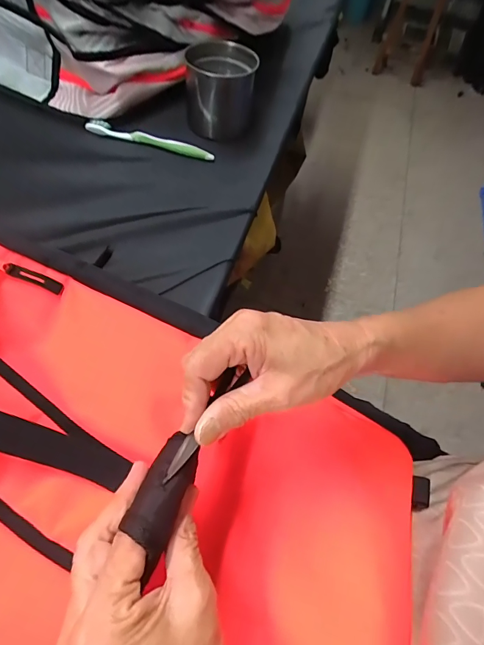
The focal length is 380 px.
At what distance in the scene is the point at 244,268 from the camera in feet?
2.690

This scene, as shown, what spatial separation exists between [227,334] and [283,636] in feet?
0.677

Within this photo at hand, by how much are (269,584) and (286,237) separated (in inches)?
49.57

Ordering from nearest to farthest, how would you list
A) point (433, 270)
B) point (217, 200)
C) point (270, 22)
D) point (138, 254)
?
point (138, 254), point (217, 200), point (270, 22), point (433, 270)

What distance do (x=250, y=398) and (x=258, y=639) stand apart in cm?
16.4

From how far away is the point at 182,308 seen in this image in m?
0.383

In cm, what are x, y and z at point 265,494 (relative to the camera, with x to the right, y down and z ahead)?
(1.9, 13.8, 30.5)

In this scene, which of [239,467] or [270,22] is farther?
[270,22]

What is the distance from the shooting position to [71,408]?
31.8 cm

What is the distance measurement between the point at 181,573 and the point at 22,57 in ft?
2.359

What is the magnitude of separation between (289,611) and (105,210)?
1.481ft

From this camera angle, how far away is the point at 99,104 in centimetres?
54.3

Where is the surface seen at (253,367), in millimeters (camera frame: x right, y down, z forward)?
(7, 28, 239)

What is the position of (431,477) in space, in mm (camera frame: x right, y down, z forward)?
(184, 150, 370)

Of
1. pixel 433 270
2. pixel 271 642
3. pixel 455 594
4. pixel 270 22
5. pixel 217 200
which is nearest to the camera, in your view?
pixel 455 594

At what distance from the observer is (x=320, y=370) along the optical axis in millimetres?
237

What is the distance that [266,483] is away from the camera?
1.013ft

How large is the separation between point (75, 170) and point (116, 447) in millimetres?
388

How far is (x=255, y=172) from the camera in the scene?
1.760 ft

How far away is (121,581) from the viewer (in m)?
0.190

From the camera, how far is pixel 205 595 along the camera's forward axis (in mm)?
205

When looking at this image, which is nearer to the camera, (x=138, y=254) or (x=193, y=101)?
(x=138, y=254)

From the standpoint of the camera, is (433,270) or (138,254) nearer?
(138,254)
